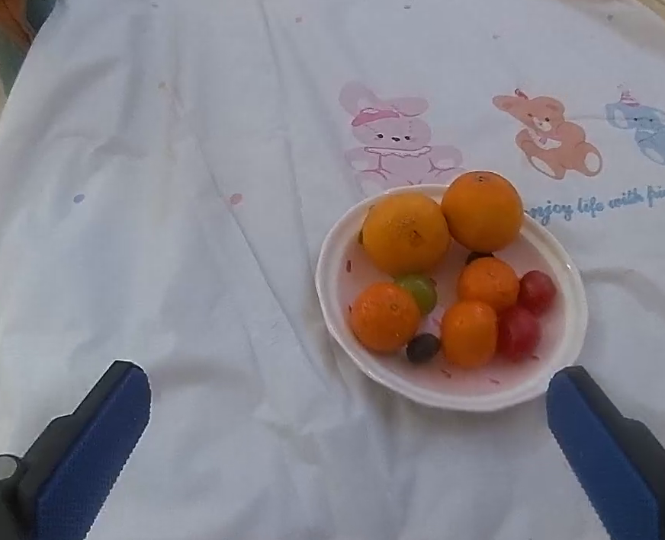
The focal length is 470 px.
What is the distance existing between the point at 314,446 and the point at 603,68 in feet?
1.991

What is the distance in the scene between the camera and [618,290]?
331 millimetres

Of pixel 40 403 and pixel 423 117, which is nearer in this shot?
pixel 40 403

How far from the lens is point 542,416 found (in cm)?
27.4

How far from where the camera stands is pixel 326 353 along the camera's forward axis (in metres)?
0.292

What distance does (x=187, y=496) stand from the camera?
22.2cm

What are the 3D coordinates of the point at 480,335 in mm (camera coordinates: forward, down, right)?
(282, 42, 92)

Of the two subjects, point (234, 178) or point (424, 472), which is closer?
point (424, 472)

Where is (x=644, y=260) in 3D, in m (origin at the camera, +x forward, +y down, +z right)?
(0.347, -0.003, 0.272)

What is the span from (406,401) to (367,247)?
0.109 metres

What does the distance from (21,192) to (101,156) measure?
7.9cm

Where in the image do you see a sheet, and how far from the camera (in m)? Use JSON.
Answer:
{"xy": [207, 142], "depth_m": 0.396}

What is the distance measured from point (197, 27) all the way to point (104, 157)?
0.234 m

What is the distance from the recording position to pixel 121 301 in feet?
0.943

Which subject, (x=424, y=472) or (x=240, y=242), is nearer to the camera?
(x=424, y=472)

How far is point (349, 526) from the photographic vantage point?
0.745 feet

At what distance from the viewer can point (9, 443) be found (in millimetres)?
222

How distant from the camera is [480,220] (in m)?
0.319
